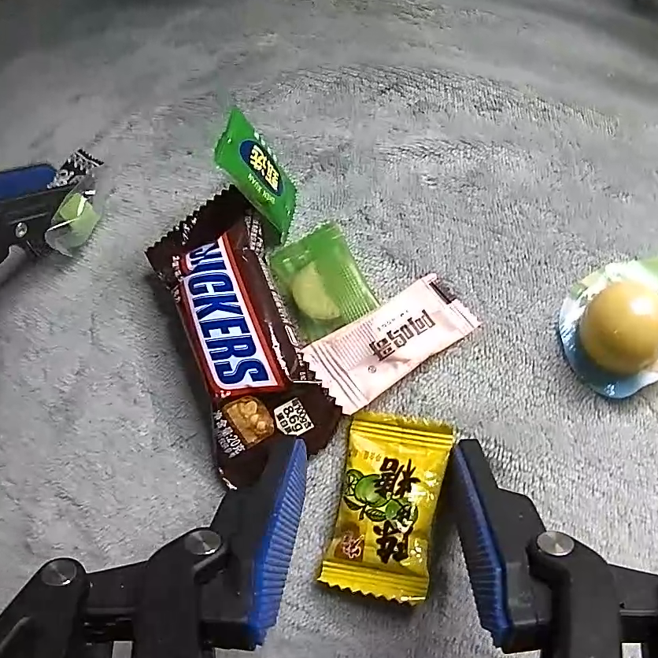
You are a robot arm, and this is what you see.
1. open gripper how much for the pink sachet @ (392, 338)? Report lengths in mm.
20 mm
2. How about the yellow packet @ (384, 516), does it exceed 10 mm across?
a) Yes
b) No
a) Yes
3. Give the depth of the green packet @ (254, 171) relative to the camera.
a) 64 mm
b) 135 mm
b) 135 mm
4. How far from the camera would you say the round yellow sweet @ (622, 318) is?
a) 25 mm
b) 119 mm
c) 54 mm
b) 119 mm
